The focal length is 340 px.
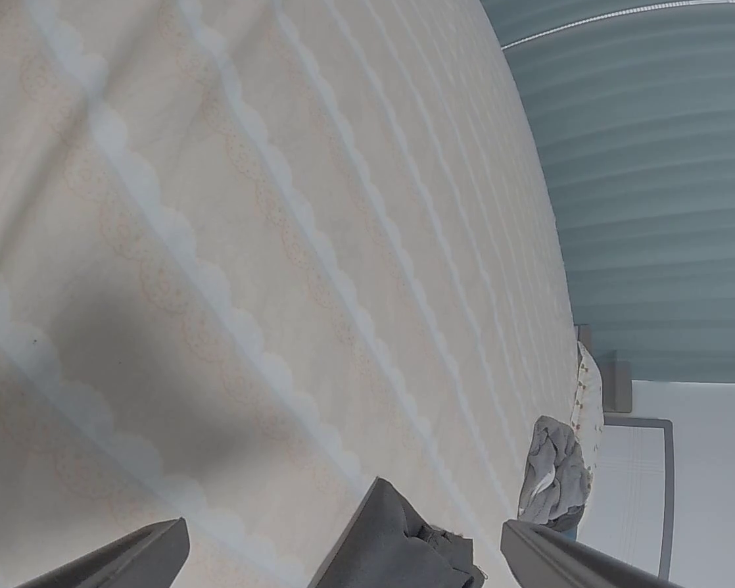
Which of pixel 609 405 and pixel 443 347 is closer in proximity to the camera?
pixel 443 347

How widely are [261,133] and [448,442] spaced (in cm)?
30.4

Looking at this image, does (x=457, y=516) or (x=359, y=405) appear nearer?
(x=359, y=405)

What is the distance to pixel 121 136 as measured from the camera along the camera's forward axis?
0.402 ft

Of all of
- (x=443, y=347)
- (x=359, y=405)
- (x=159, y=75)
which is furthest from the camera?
(x=443, y=347)

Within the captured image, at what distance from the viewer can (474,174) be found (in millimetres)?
457

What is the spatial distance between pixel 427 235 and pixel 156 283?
244 mm

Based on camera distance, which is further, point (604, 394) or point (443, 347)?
point (604, 394)

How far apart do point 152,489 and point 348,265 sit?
0.172m

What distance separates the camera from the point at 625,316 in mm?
1479

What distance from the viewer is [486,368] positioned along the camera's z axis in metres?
0.411

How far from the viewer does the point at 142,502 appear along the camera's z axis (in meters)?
0.104

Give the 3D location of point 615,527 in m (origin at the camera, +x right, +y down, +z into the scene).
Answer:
(1.026, 0.866, 0.991)

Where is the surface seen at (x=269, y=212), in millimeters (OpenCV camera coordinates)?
(-52, -45, 183)

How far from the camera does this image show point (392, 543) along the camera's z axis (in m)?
0.202

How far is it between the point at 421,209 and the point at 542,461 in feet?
1.772

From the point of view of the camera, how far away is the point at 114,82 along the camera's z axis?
4.71 inches

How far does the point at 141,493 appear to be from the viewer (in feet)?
0.344

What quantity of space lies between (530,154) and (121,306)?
1.053 metres

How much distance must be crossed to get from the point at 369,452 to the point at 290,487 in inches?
2.82

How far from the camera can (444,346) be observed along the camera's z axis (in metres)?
0.323

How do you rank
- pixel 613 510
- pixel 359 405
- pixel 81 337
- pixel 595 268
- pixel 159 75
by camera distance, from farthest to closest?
pixel 595 268 → pixel 613 510 → pixel 359 405 → pixel 159 75 → pixel 81 337

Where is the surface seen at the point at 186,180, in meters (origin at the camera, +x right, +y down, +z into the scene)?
(-0.082, -0.056, 0.146)
